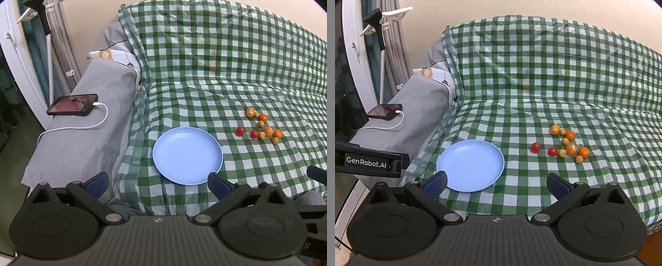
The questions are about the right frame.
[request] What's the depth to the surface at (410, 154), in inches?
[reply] 17.3 inches
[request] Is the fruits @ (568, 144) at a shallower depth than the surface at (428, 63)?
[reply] Yes
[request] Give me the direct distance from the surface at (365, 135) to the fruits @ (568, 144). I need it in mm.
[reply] 643 millimetres
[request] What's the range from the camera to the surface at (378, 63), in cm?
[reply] 64.2 centimetres
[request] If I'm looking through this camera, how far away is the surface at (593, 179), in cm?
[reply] 37.9 centimetres
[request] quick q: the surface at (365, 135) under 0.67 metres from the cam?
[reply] Yes
